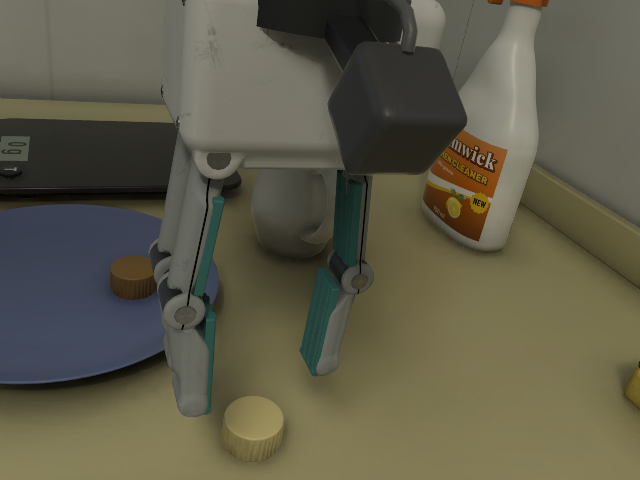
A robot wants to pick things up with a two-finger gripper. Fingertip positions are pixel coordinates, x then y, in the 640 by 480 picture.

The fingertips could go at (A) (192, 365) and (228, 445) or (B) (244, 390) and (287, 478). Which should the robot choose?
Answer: B

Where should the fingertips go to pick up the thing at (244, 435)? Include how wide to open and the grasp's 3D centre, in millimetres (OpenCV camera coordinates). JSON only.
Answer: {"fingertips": [[201, 428], [302, 439]], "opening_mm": 53, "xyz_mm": [-35, 101, 309]}

